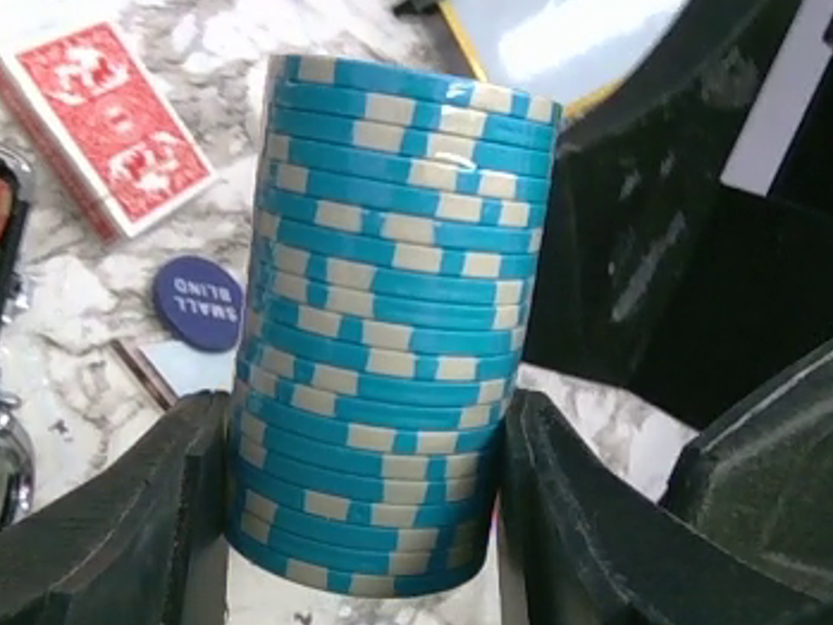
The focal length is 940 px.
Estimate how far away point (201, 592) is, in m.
0.115
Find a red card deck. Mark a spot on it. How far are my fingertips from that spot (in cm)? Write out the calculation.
Where the fingertips would meet: pixel (368, 414), depth ≈ 14.9 cm
Red card deck: pixel (106, 125), depth ≈ 39.2 cm
Ahead = object depth - fingertip depth = 39.2 - 14.9 = 24.3 cm
Right of the fingertips ≈ -12.1 cm
Down from the fingertips ≈ -9.0 cm
Total distance = √(ahead² + right² + down²) = √(24.3² + (-12.1)² + (-9.0)²) = 28.6 cm
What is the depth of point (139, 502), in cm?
9.5
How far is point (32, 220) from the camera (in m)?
0.371
